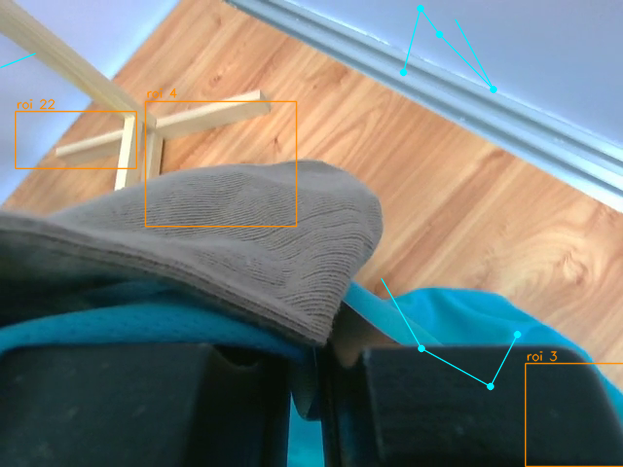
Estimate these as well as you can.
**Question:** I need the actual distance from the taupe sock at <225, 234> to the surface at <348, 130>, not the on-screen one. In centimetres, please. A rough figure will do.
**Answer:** 27 cm

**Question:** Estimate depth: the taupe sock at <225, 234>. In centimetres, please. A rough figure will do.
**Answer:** 10 cm

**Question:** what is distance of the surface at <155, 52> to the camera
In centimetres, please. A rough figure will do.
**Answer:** 48 cm

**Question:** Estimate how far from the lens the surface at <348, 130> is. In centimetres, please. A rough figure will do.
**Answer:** 34 cm

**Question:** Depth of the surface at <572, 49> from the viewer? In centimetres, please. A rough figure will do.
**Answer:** 25 cm

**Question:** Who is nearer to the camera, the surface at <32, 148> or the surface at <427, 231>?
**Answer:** the surface at <427, 231>

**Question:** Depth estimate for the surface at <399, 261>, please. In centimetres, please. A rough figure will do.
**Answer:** 29 cm

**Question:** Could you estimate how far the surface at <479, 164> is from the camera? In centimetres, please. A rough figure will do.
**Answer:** 29 cm

